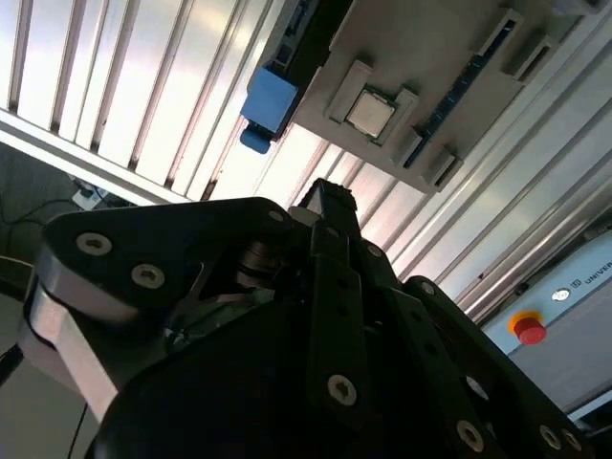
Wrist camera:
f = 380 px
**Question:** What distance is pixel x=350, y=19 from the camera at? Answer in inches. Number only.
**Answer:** 11.9

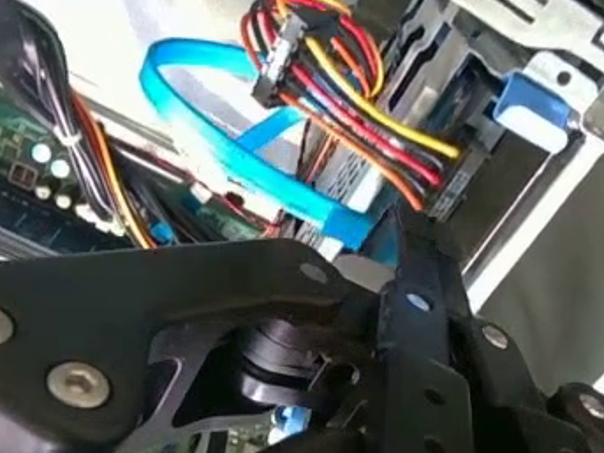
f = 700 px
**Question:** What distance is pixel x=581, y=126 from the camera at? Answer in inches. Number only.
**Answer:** 6.1

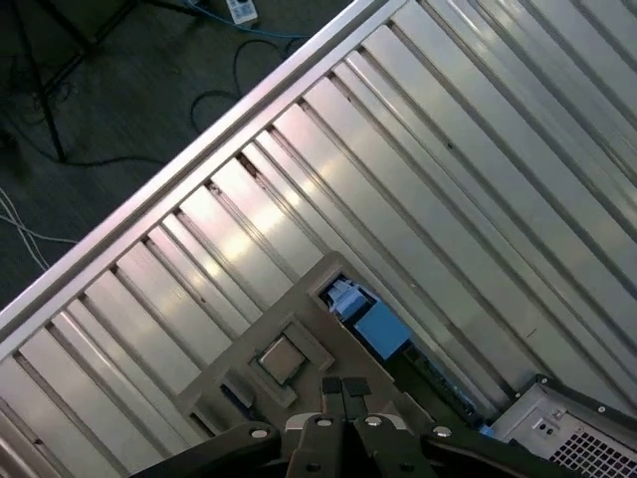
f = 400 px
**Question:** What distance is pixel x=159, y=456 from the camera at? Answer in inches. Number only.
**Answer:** 14.4

